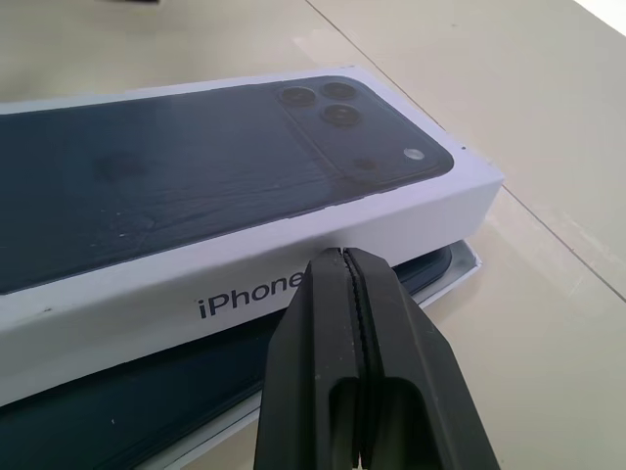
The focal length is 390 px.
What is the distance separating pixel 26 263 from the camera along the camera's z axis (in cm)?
8.3

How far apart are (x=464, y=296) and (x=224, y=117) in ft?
0.405

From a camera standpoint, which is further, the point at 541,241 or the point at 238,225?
the point at 541,241

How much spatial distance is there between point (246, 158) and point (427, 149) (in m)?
0.063

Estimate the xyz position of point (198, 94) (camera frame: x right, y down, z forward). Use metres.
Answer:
(-0.042, -0.053, 0.147)

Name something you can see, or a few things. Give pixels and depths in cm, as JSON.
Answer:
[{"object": "navy phone", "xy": [118, 393], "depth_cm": 9.6}, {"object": "white box", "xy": [467, 262], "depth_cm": 17.0}]

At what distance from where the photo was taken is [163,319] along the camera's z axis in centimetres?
9.1

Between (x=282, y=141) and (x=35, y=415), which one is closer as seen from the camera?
(x=35, y=415)

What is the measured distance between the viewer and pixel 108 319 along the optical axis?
8.4 centimetres

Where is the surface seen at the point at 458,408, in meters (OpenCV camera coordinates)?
(0.022, 0.026, 0.056)

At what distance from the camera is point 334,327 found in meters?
0.064

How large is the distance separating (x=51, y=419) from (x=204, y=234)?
5.7 centimetres

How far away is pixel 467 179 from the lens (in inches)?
4.90

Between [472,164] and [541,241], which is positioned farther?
[541,241]

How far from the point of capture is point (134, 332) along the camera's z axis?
0.090 meters

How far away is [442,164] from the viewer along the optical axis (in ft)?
0.423

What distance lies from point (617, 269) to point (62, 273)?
0.266m

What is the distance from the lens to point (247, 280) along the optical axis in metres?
0.096
